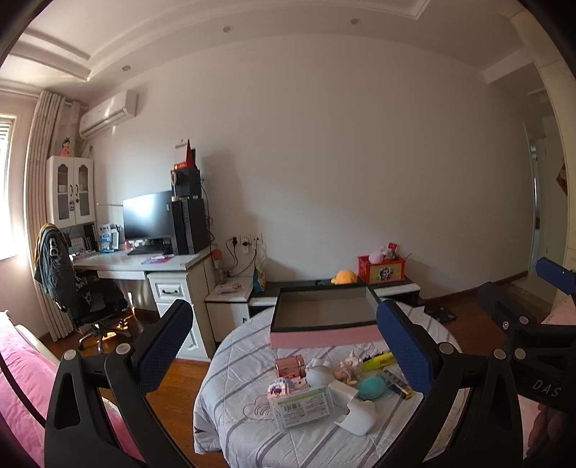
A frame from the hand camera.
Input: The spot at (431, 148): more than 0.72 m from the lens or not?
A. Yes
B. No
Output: A.
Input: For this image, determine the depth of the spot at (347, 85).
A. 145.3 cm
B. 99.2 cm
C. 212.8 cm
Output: A.
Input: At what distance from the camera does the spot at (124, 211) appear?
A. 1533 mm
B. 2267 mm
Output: A.
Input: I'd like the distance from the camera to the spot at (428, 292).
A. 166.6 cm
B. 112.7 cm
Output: A.
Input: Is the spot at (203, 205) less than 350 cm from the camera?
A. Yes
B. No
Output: A.
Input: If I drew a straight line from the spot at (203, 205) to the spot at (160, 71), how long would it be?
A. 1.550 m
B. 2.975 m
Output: A.
